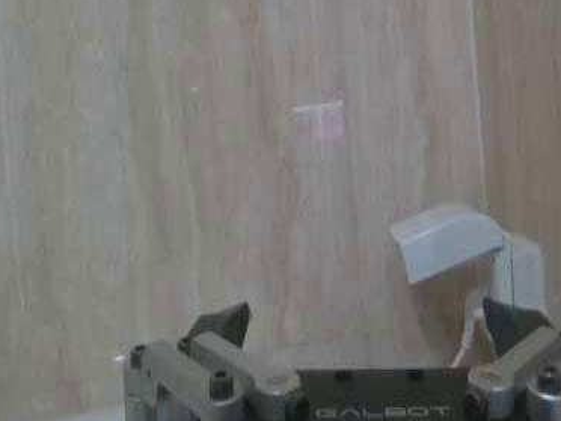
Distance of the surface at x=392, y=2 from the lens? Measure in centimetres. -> 63.1
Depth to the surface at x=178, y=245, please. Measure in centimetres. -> 65.0
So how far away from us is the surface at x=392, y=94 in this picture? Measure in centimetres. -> 62.9
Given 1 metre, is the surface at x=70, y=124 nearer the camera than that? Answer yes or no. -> yes
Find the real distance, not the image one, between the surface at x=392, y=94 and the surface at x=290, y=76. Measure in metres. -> 0.136
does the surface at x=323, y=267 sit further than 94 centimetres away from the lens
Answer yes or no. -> no
